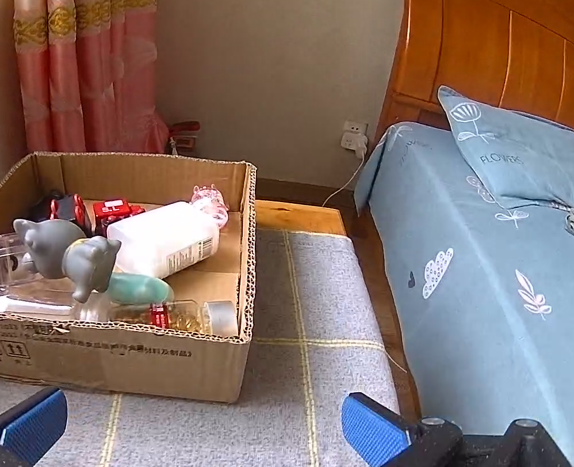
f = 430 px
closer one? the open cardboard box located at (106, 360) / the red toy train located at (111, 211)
The open cardboard box
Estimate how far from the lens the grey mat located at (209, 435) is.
Approx. 27.4 cm
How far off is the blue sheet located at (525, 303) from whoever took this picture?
Approx. 65.8 cm
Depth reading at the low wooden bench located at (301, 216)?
Approx. 51.7 cm
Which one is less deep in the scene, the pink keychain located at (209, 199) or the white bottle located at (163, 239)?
The white bottle
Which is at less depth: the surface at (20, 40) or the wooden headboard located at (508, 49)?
The surface at (20, 40)
